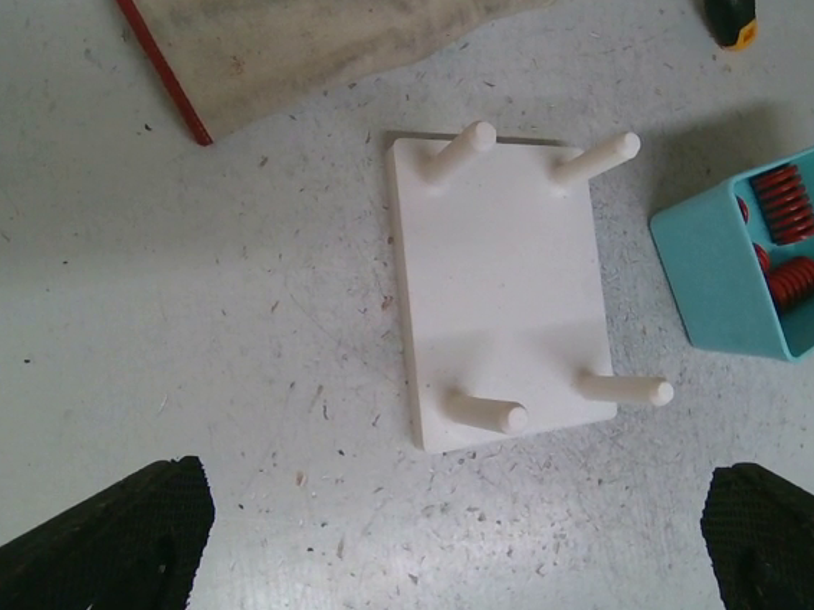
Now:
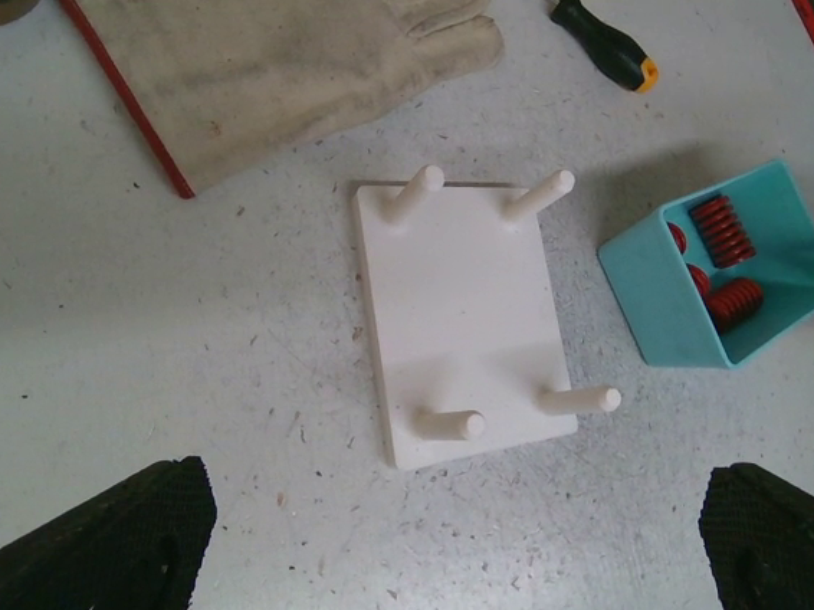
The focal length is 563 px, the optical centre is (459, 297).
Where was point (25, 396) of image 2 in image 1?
[27, 360]
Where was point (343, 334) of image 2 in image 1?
[371, 303]
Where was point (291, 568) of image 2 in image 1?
[309, 550]
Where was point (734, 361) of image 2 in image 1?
[794, 354]
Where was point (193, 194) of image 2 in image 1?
[211, 141]
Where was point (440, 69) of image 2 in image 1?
[492, 5]
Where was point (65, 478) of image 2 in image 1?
[72, 449]
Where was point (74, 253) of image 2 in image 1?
[79, 203]
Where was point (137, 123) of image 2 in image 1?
[148, 55]
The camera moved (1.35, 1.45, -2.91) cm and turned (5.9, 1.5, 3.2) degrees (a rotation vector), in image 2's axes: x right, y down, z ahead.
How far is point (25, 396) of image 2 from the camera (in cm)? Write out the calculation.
In image 1: (27, 360)
Lens distortion: small
With the camera's turn undone = (27, 360) rotated by (-5.9, -1.5, -3.2) degrees = (0, 447)
Parallax in y = 447 − 396 = 51 px
Pixels from centre = 447 − 297 = 150 px
Depth = (focal length × move down − pixels from centre × move ahead) / parallax = (563 × 1.45 − 150 × (-2.91)) / 51 = (816.35 − (-436.5)) / 51 = 1252.85 / 51 = 24.6 cm
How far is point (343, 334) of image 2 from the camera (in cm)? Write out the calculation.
In image 1: (371, 303)
Lens distortion: small
With the camera's turn undone = (371, 303) rotated by (-5.9, -1.5, -3.2) degrees = (357, 367)
Parallax in y = 367 − 334 = 33 px
Pixels from centre = 367 − 297 = 70 px
Depth = (focal length × move down − pixels from centre × move ahead) / parallax = (563 × 1.45 − 70 × (-2.91)) / 33 = (816.35 − (-203.7)) / 33 = 1020.05 / 33 = 30.9 cm
